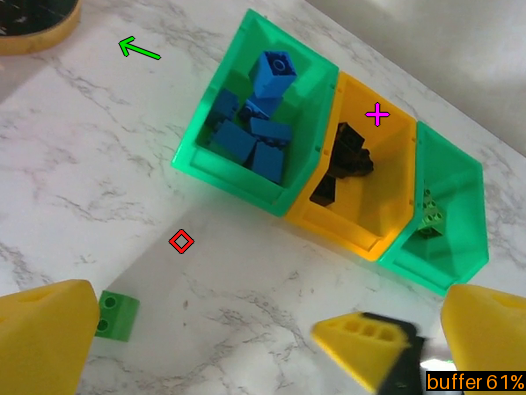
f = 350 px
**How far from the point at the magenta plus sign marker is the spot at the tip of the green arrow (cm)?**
30.3 centimetres

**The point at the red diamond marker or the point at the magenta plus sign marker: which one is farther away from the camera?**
The point at the magenta plus sign marker

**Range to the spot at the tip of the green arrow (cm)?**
36.5 centimetres

